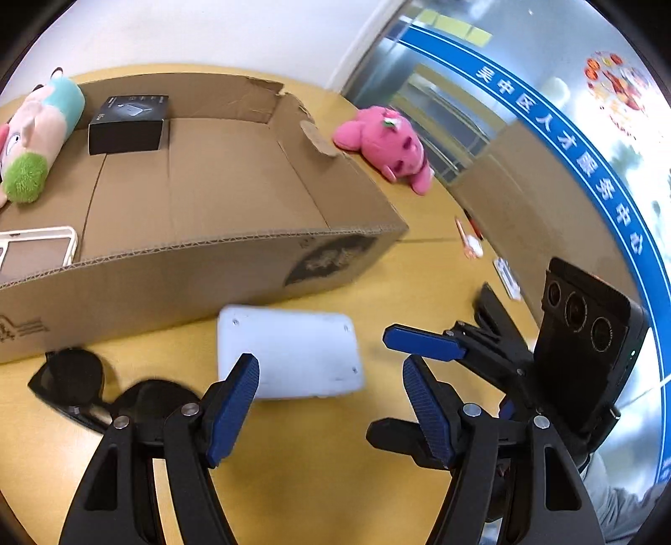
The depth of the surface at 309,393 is 0.160 m.
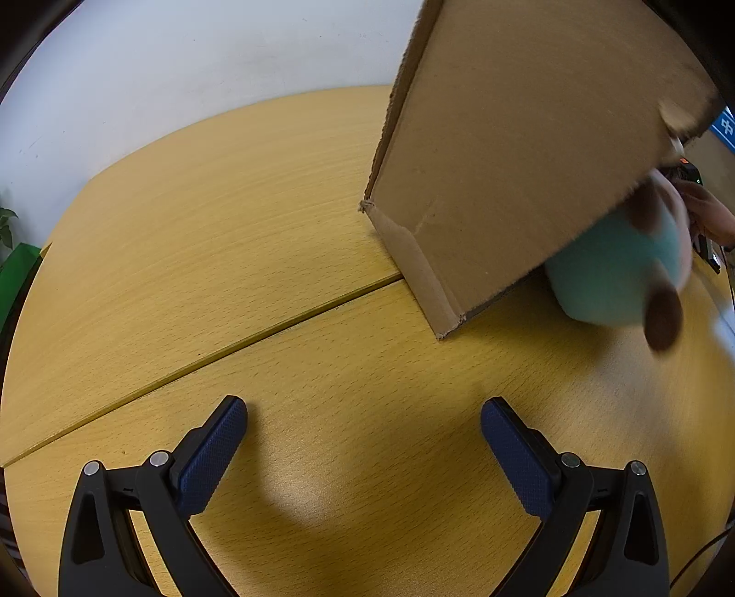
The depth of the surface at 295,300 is 0.155 m.
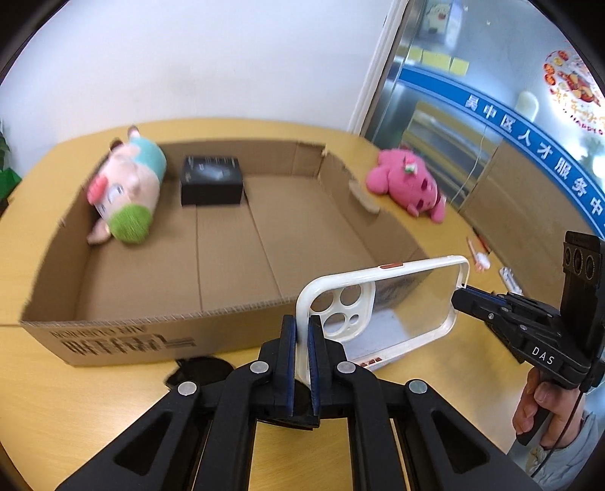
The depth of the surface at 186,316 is 0.143 m.
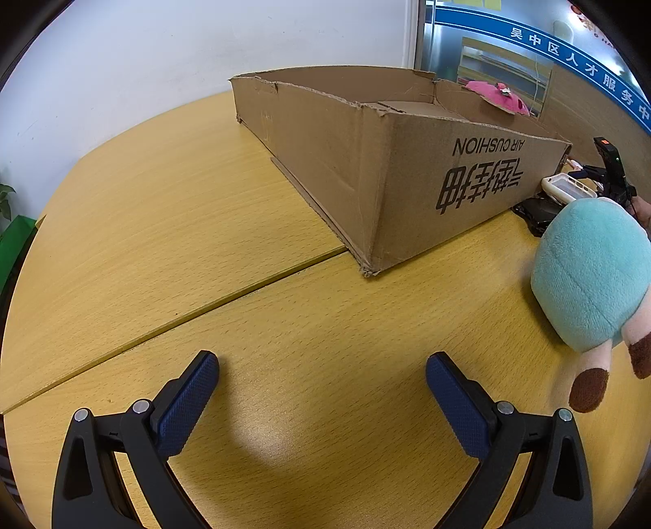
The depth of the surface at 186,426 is 0.070 m.
